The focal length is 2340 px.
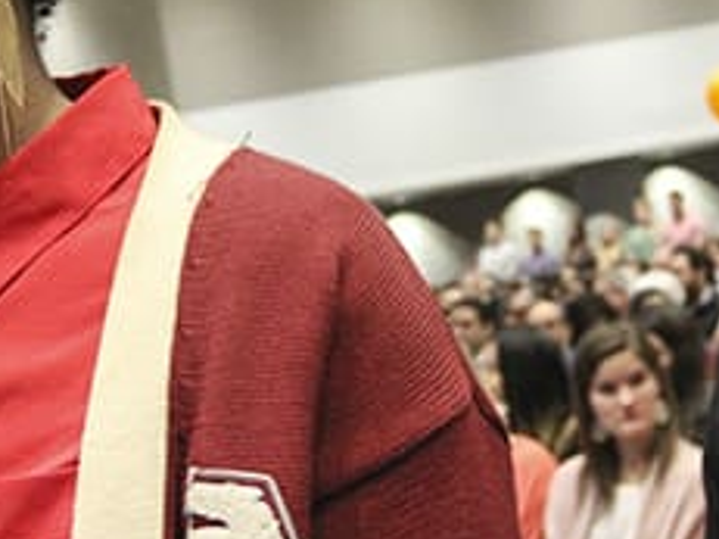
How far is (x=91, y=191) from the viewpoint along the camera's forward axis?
4.54 ft

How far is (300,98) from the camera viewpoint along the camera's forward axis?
64.0ft

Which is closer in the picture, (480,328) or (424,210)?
(480,328)

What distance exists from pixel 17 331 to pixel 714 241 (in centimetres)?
1645

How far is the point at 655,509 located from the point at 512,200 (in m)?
15.0

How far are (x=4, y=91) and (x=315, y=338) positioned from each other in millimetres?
263

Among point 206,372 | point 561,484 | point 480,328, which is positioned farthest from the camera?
point 480,328

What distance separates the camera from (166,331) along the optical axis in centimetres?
127

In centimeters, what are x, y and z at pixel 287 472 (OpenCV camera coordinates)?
(-4, 10, 122)

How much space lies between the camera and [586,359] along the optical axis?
18.5ft

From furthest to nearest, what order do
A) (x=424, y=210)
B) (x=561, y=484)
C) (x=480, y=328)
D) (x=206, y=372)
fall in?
1. (x=424, y=210)
2. (x=480, y=328)
3. (x=561, y=484)
4. (x=206, y=372)

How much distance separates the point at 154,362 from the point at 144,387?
15 millimetres

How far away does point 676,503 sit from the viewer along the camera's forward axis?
218 inches

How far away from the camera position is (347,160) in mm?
19518

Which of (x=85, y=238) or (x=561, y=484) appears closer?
(x=85, y=238)

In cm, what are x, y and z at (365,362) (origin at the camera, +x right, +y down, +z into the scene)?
(0, 5, 127)

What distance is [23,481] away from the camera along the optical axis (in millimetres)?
1276

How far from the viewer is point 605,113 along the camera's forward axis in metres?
19.9

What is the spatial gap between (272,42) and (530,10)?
227cm

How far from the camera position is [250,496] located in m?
1.22

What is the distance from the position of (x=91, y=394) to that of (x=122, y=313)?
0.05 meters

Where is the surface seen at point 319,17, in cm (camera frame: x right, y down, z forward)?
(-34, -213, 1967)
